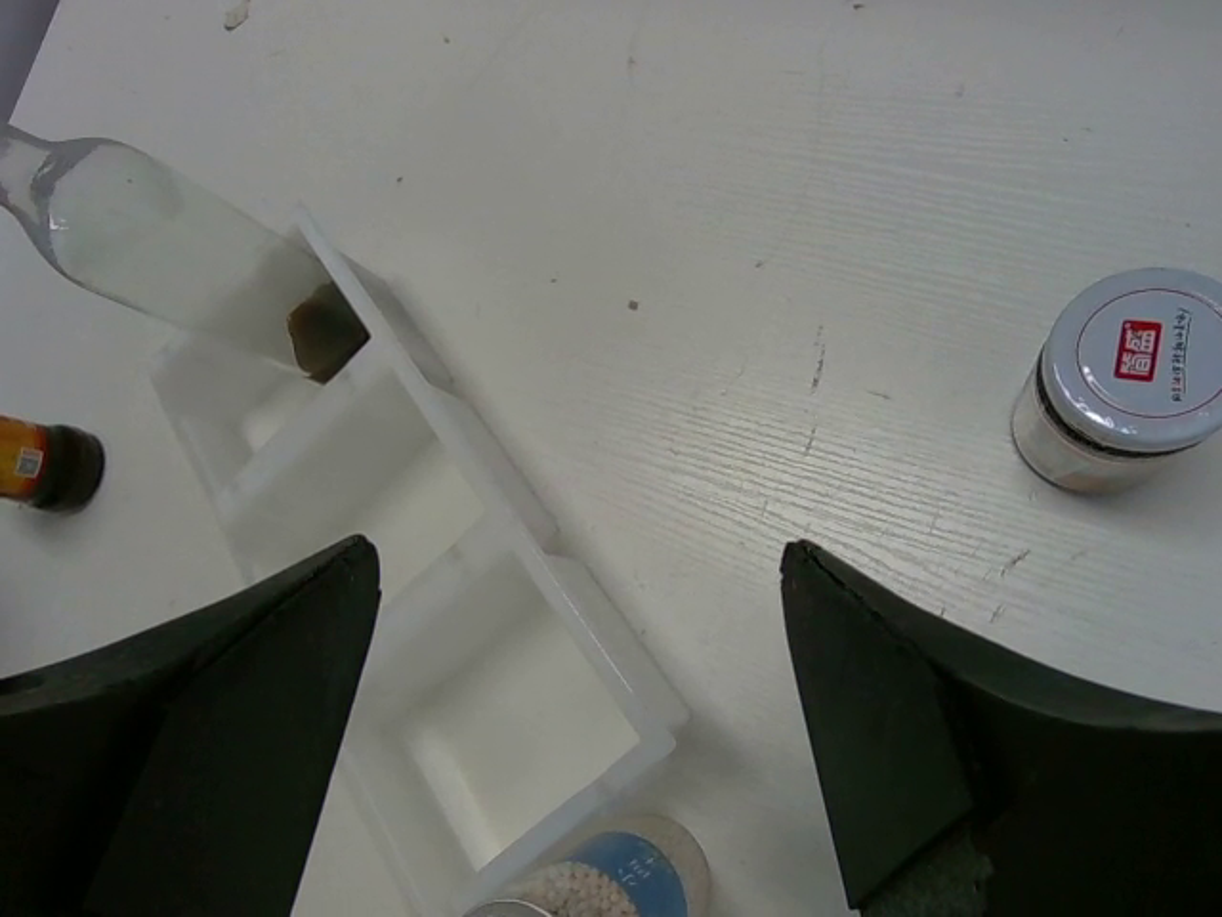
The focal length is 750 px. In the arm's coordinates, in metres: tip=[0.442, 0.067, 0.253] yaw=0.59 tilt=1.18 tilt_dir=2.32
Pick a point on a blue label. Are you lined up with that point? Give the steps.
Blue label: pixel (625, 858)
Where the gripper would land if it went straight down: (775, 622)
Error right in the picture ≈ -0.054 m
Error up in the picture ≈ -0.096 m
Picture right, in the arm's axes = (cos(yaw), sin(yaw)) = (cos(0.59), sin(0.59)) = (0.831, 0.556)
Picture up, in the arm's axes = (-sin(yaw), cos(yaw)) = (-0.556, 0.831)
Move = error right × picture right + error up × picture up = -0.054 × (0.831, 0.556) + (-0.096) × (-0.556, 0.831) = (0.009, -0.110) m
Goal = tip + move = (0.442, 0.067) + (0.009, -0.110) = (0.451, -0.043) m
Distance to move = √(0.009² + (-0.110)²) = 0.110 m
Lined up (within 0.02 m)? 0.110 ≥ 0.02, so no
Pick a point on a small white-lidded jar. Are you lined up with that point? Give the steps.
Small white-lidded jar: pixel (1121, 392)
Where the gripper would land if it went straight down: (775, 622)
Error right in the picture ≈ 0.134 m
Error up in the picture ≈ 0.067 m
Picture right, in the arm's axes = (cos(yaw), sin(yaw)) = (cos(0.59), sin(0.59)) = (0.831, 0.556)
Picture up, in the arm's axes = (-sin(yaw), cos(yaw)) = (-0.556, 0.831)
Move = error right × picture right + error up × picture up = 0.134 × (0.831, 0.556) + 0.067 × (-0.556, 0.831) = (0.074, 0.130) m
Goal = tip + move = (0.442, 0.067) + (0.074, 0.130) = (0.516, 0.197) m
Distance to move = √(0.074² + 0.130²) = 0.150 m
Lined up (within 0.02 m)? 0.150 ≥ 0.02, so no
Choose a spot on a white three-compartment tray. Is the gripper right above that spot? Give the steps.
White three-compartment tray: pixel (510, 707)
Where the gripper would land if it went straight down: (775, 622)
Error right in the picture ≈ -0.143 m
Error up in the picture ≈ -0.043 m
Picture right, in the arm's axes = (cos(yaw), sin(yaw)) = (cos(0.59), sin(0.59)) = (0.831, 0.556)
Picture up, in the arm's axes = (-sin(yaw), cos(yaw)) = (-0.556, 0.831)
Move = error right × picture right + error up × picture up = -0.143 × (0.831, 0.556) + (-0.043) × (-0.556, 0.831) = (-0.095, -0.115) m
Goal = tip + move = (0.442, 0.067) + (-0.095, -0.115) = (0.347, -0.048) m
Distance to move = √((-0.095)² + (-0.115)²) = 0.149 m
Lined up (within 0.02 m)? 0.149 ≥ 0.02, so no
